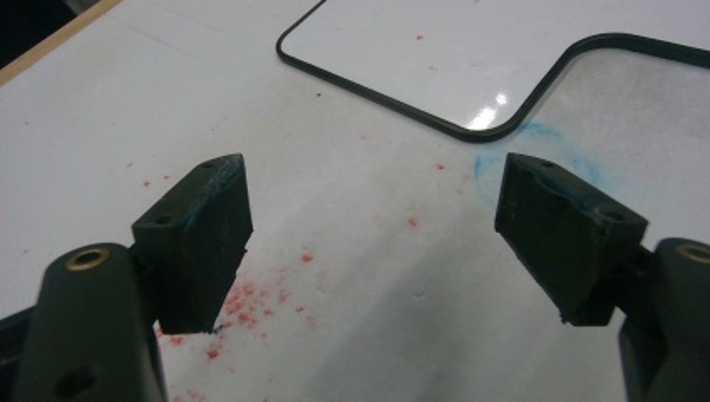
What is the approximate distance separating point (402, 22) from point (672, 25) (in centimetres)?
12.6

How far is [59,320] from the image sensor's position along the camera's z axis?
58mm

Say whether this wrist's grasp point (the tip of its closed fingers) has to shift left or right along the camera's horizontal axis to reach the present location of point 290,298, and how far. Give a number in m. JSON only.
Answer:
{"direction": "left", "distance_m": 0.030}

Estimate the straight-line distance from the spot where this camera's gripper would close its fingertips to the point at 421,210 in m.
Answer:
0.047

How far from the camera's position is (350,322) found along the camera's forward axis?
0.430ft

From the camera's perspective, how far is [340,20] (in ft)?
0.745

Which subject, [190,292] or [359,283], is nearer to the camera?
[190,292]

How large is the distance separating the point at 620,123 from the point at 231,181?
0.496 feet

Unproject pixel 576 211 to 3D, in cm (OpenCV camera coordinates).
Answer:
(4.6, 0.2, 7.6)

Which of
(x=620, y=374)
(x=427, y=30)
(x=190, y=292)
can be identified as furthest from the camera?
(x=427, y=30)

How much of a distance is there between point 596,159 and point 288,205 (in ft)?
0.421

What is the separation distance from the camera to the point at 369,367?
12.2 centimetres

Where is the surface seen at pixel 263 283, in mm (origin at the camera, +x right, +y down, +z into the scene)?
(-37, 34, 148)

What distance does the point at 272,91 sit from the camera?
21.2cm

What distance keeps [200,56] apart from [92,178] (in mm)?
107

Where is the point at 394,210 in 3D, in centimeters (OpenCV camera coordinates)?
(1.6, 0.4, 15.1)

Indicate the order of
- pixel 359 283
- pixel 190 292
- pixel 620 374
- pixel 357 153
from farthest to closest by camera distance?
pixel 357 153
pixel 359 283
pixel 620 374
pixel 190 292

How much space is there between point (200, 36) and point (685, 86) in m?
0.288

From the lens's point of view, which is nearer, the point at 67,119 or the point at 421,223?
the point at 421,223

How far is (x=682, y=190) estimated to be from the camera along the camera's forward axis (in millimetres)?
127

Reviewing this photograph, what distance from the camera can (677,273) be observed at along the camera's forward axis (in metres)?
0.064

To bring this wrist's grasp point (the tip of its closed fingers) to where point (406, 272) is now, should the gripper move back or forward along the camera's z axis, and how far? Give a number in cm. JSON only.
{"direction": "forward", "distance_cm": 2.8}

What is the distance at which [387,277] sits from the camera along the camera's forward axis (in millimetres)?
137

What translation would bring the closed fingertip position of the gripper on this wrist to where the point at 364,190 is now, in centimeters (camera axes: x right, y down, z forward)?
(-0.1, 0.0, 5.2)

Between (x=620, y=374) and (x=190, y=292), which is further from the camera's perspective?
(x=620, y=374)

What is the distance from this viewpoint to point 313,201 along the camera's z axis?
0.536ft

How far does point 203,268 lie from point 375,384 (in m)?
0.071
